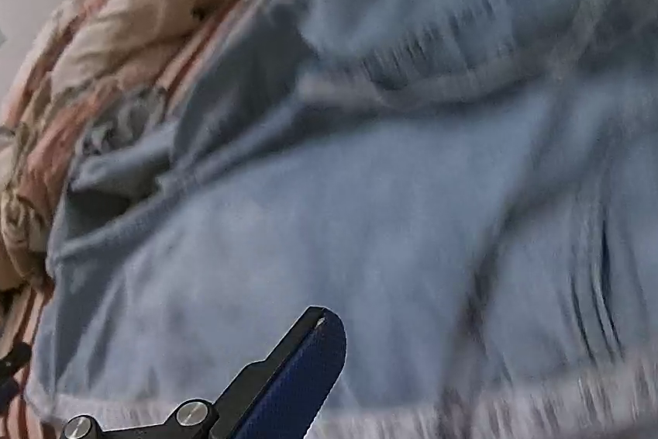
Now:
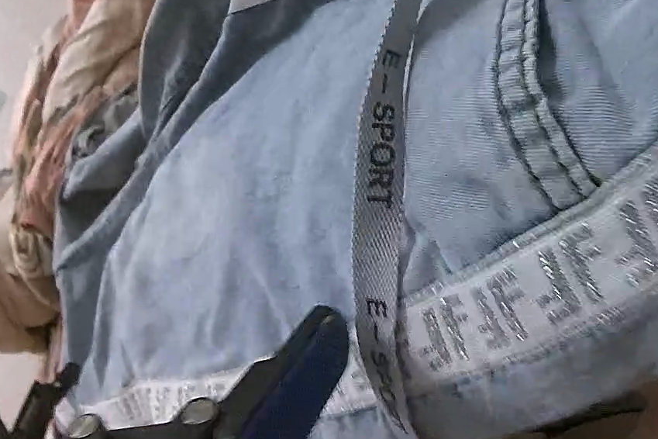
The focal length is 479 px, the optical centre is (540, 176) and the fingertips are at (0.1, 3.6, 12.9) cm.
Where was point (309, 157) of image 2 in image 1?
[389, 270]
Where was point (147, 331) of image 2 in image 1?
[186, 364]
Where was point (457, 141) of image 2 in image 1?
[537, 303]
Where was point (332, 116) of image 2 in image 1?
[414, 244]
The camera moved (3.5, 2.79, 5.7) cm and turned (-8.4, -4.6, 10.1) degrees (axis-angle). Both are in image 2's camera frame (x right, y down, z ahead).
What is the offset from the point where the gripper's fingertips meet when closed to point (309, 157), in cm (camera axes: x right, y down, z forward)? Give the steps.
Match in image 1: (389, 270)
Lens distortion: too large to triangulate
Depth by eye ≈ 15.4 cm
Right of the camera ≈ -8.1 cm
Down from the camera ≈ -0.7 cm
Offset = (right, down, depth) − fingertips = (-8.1, -0.7, 15.4) − (0.1, 3.6, 12.9) = (-8.2, -4.3, 2.5) cm
Between the fingers? no
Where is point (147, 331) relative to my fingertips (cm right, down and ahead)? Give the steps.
Match in image 1: (186, 364)
Lens distortion: too large to triangulate
Depth by eye ≈ 18.0 cm
Right of the camera ≈ -20.9 cm
Down from the camera ≈ 8.2 cm
Offset = (right, down, depth) − fingertips = (-20.9, 8.2, 18.0) − (0.1, 3.6, 12.9) = (-21.0, 4.6, 5.1) cm
Between the fingers? no
